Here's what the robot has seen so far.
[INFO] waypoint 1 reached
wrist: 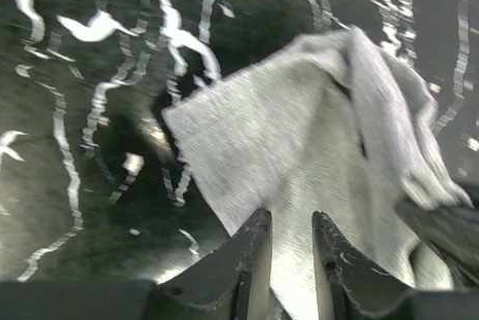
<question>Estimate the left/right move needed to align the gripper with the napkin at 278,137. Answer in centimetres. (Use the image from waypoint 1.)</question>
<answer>Left 0.7 centimetres.</answer>
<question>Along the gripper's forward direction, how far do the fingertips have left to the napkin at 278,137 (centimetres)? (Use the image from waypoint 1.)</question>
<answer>3.8 centimetres.</answer>
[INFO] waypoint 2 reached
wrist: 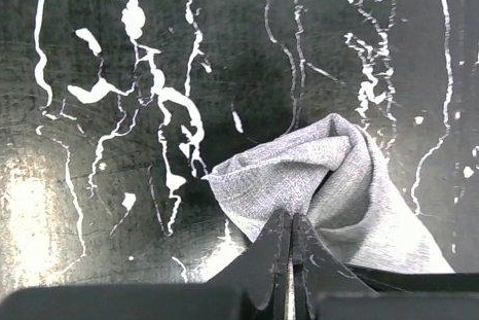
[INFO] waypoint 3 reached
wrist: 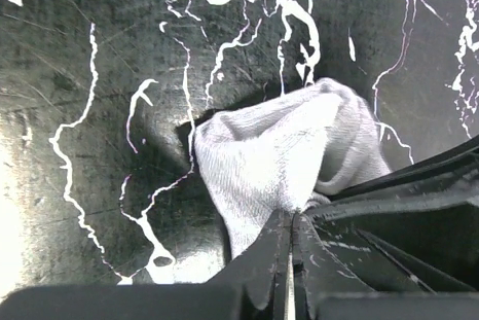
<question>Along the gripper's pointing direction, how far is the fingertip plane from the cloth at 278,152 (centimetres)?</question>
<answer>1.6 centimetres.</answer>
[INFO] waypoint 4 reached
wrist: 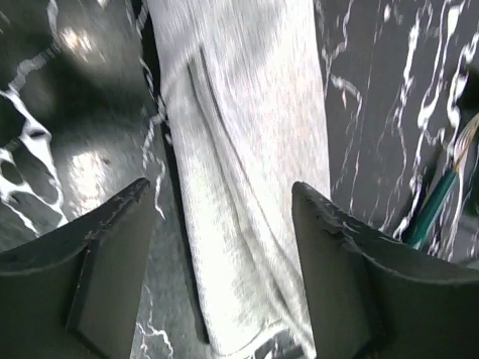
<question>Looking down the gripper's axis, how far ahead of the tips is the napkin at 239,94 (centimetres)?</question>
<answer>5.6 centimetres.</answer>
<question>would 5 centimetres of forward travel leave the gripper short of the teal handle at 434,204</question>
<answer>Yep.</answer>
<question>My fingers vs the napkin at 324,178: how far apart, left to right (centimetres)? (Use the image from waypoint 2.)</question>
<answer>Right 1.2 centimetres.</answer>
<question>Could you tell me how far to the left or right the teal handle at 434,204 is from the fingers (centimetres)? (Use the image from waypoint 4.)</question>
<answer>Right 18.3 centimetres.</answer>
